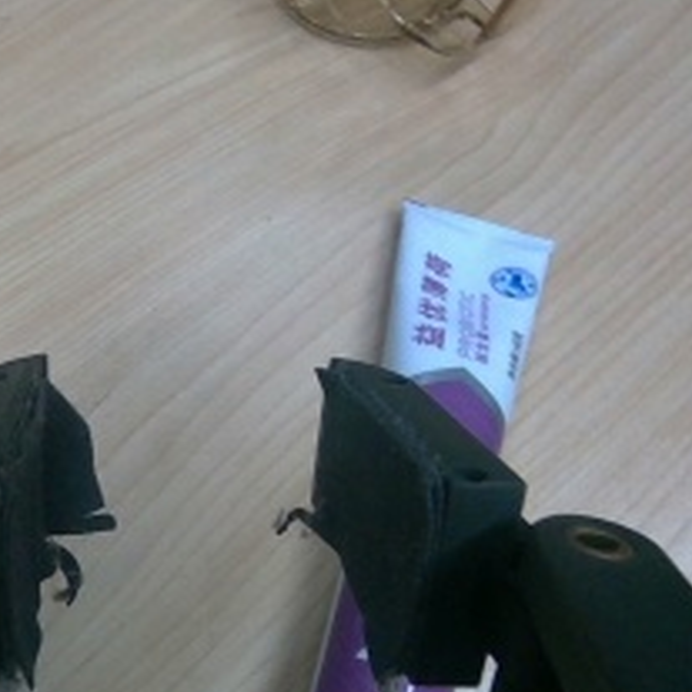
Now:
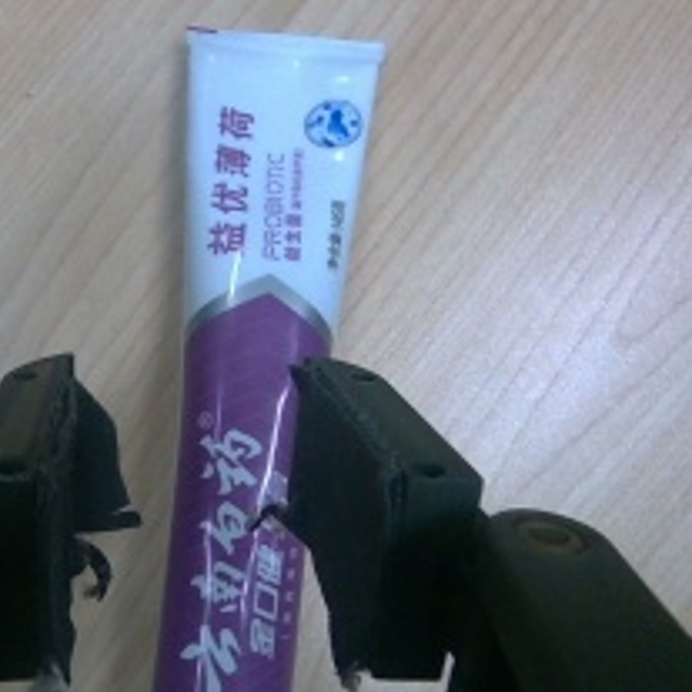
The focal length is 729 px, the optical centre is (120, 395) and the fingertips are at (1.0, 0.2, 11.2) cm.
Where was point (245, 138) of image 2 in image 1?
[444, 277]
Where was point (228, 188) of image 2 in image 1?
[431, 304]
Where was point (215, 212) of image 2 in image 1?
[420, 316]
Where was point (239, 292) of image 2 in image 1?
[436, 374]
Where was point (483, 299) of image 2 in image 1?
[625, 444]
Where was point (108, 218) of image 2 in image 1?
[318, 314]
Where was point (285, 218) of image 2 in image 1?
[476, 334]
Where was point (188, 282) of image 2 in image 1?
[390, 363]
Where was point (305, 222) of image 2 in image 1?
[491, 340]
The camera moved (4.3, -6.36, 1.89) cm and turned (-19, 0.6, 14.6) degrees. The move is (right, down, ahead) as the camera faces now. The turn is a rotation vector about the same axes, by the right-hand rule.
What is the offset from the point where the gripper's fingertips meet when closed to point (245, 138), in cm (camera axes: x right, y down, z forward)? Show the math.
Match in image 1: (444, 277)
Lens distortion: small
With the camera's turn undone = (444, 277) rotated by (19, -0.6, -14.6) degrees = (401, -85)
Disparity in y = -85 − 138 = -223 px
Pixels from centre = -85 − 395 = -480 px
Depth = (focal length × move down − pixels from centre × move ahead) ÷ disparity = (729 × (-6.36) − (-480) × 1.89) ÷ (-223) = (-4636.44 − (-907.2)) ÷ (-223) = -3729.24 ÷ (-223) = 16.7 cm
Right of the camera = (x − centre x) × depth ÷ focal length = (245 − 120) × 16.7 ÷ 729 = 2.9 cm
Down from the camera = (y − centre y) × depth ÷ focal length = (138 − 395) × 16.7 ÷ 729 = -5.9 cm
Offset = (right, down, depth) − fingertips = (2.9, -5.9, 16.7) − (1.0, 0.2, 11.2) = (1.9, -6.1, 5.5) cm
Would the fingertips close on that exact spot? no
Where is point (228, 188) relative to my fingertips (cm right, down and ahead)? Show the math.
Match in image 1: (431, 304)
Lens distortion: small
With the camera's turn undone = (431, 304) rotated by (19, -0.6, -14.6) degrees = (390, -47)
Disparity in y = -47 − 188 = -235 px
Pixels from centre = -47 − 395 = -442 px
Depth = (focal length × move down − pixels from centre × move ahead) ÷ disparity = (729 × (-6.36) − (-442) × 1.89) ÷ (-235) = (-4636.44 − (-835.38)) ÷ (-235) = -3801.06 ÷ (-235) = 16.2 cm
Right of the camera = (x − centre x) × depth ÷ focal length = (228 − 120) × 16.2 ÷ 729 = 2.4 cm
Down from the camera = (y − centre y) × depth ÷ focal length = (188 − 395) × 16.2 ÷ 729 = -4.6 cm
Offset = (right, down, depth) − fingertips = (2.4, -4.6, 16.2) − (1.0, 0.2, 11.2) = (1.4, -4.8, 5.0) cm
Would the fingertips close on that exact spot? no
